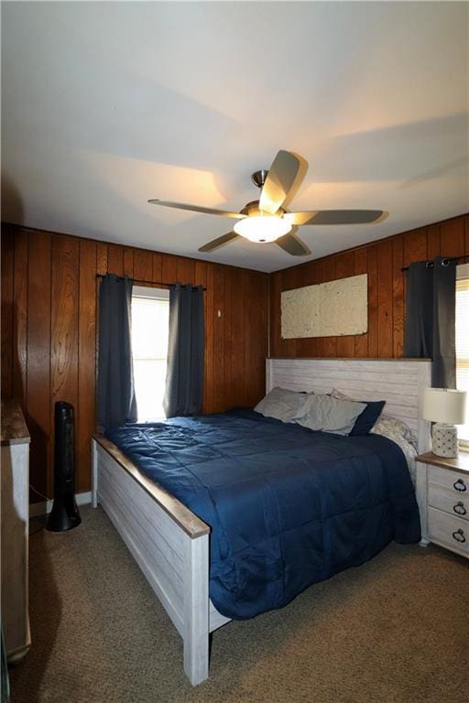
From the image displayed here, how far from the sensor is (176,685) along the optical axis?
141cm

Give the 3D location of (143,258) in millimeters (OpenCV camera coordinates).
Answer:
(-972, -992, 3529)

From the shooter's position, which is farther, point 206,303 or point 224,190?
point 206,303

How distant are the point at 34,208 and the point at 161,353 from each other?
5.72 feet

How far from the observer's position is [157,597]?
189 centimetres

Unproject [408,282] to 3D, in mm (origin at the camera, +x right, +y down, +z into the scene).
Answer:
(1555, -620, 2965)

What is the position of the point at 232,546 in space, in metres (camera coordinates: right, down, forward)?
(-0.01, 0.90, 1.53)

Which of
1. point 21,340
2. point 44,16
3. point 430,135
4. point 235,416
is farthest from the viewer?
point 235,416

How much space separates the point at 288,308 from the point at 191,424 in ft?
6.47

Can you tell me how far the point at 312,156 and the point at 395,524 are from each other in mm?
2429

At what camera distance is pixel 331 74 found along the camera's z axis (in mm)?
1302

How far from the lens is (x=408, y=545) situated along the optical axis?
242cm

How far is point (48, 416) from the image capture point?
3.03m

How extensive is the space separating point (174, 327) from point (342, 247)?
1.97 m

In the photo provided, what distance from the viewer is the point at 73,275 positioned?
3.15 meters

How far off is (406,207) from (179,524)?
2.63 meters

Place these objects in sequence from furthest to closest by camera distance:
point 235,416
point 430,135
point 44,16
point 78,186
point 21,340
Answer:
point 235,416 > point 21,340 > point 78,186 > point 430,135 > point 44,16

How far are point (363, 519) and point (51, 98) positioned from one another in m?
2.76

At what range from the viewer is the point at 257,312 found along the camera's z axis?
4.44 m

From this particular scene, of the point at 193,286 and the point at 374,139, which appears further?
the point at 193,286

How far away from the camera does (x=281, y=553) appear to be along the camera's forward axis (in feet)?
5.52

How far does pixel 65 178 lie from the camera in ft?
6.95

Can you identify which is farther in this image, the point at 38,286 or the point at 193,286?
the point at 193,286
